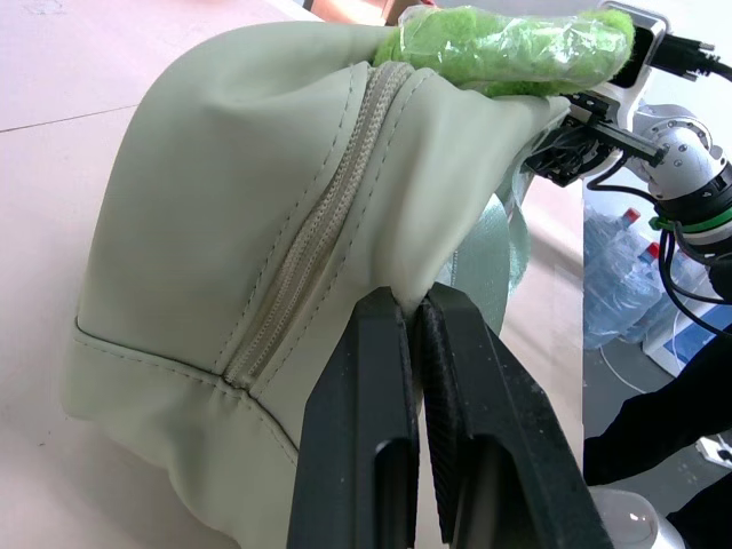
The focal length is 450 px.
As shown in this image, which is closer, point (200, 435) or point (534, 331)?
point (200, 435)

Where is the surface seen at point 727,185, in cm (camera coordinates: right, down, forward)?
(26.7, -6.7, 32.8)

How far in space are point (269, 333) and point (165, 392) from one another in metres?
0.036

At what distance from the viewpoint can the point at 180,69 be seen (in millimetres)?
102

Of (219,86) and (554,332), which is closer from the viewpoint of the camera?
(219,86)

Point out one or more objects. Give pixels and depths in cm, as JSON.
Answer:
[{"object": "zipper", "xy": [321, 246], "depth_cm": 10.1}]

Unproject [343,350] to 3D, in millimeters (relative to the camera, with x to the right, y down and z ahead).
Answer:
(-4, 12, 72)

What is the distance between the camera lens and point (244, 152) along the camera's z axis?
0.098 metres

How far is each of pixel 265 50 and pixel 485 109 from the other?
0.054m

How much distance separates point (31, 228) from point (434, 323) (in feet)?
0.732

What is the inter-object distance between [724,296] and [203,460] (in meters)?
0.448

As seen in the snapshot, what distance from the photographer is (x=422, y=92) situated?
0.328 ft

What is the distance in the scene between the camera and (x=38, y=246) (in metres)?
0.209

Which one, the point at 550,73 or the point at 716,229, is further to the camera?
the point at 716,229

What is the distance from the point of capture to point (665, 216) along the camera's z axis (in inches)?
14.37

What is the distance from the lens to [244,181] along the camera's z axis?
0.327ft

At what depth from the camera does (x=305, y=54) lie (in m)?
0.110

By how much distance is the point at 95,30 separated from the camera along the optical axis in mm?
389
